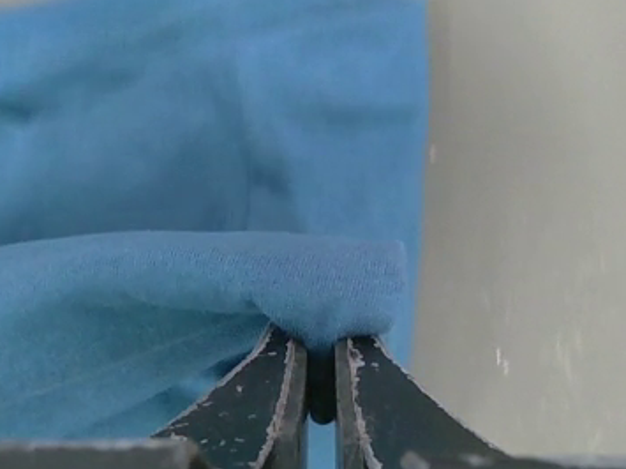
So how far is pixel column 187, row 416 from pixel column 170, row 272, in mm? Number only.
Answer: 57
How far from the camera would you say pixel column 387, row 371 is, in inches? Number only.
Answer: 4.0
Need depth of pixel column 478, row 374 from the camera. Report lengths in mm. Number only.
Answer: 271
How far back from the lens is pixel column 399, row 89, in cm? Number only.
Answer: 26.7
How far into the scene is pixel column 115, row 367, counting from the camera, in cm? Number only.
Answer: 16.0
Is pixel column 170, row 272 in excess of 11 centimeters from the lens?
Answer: yep
